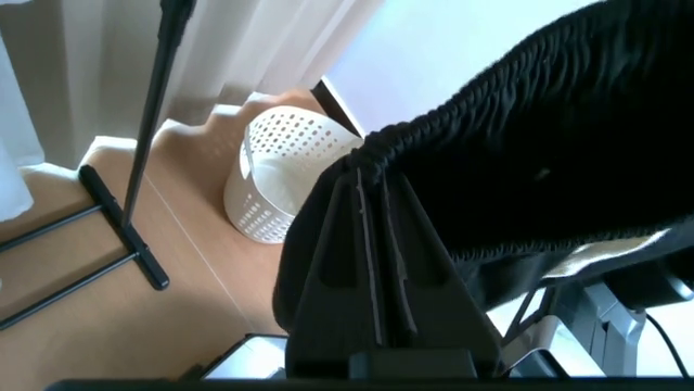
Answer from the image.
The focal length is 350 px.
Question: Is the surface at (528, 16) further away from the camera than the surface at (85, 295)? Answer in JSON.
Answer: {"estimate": true}

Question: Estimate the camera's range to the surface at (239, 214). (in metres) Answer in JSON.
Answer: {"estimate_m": 1.098}

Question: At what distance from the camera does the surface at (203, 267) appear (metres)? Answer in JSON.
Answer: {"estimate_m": 1.068}

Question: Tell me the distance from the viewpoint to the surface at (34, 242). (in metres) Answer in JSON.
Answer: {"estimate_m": 0.847}

